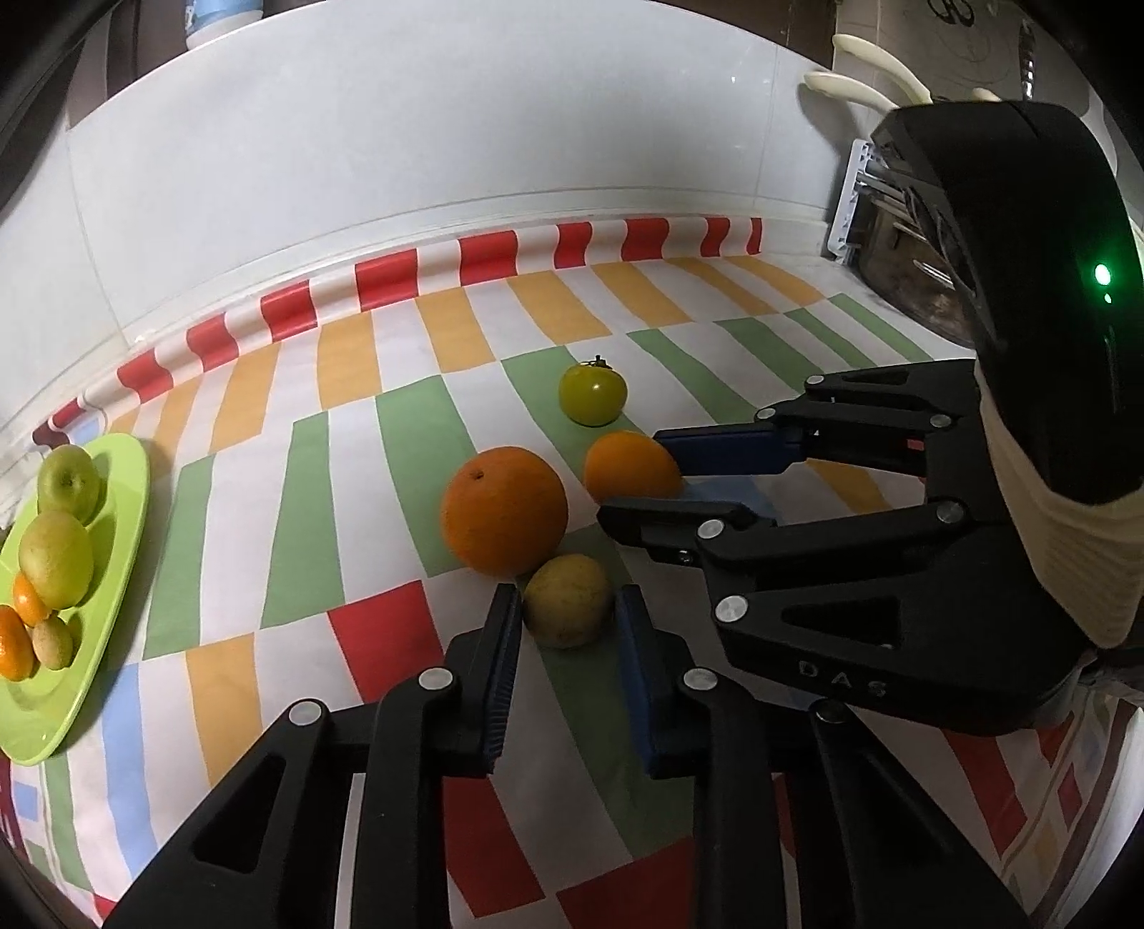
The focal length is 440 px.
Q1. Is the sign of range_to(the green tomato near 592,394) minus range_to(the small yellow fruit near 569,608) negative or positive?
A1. Positive.

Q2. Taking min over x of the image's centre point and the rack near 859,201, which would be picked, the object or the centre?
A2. The centre.

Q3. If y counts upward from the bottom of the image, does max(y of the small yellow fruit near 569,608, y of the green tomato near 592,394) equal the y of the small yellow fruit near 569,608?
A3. No.

